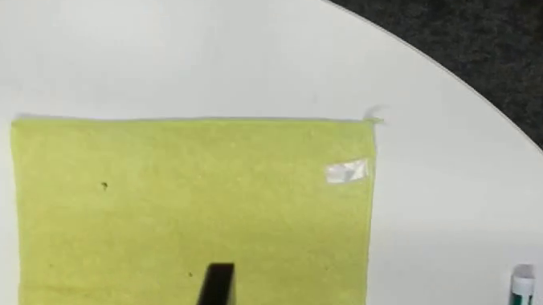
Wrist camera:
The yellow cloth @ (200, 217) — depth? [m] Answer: 0.529
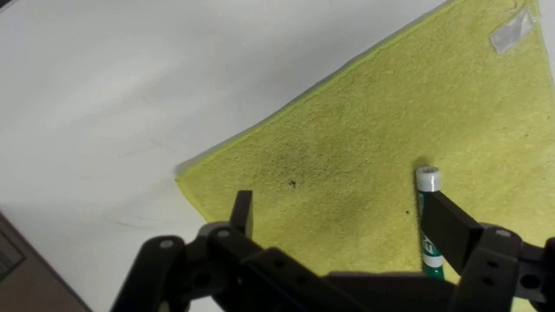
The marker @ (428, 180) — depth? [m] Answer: 0.272
